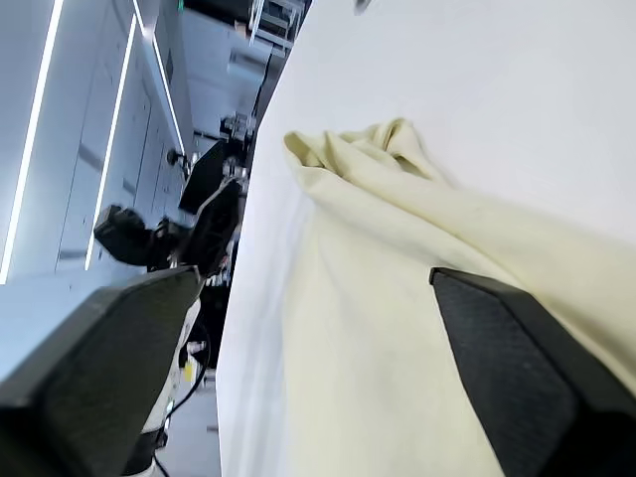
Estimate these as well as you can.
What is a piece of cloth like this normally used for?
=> Wiping or covering things
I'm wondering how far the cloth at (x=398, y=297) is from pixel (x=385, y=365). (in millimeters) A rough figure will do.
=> 32
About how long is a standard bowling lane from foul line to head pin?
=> About 18 metres (60 feet)
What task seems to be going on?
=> The robot seems to be folding or spreading out a cloth on a table.
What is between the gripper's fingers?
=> A pale yellow cloth
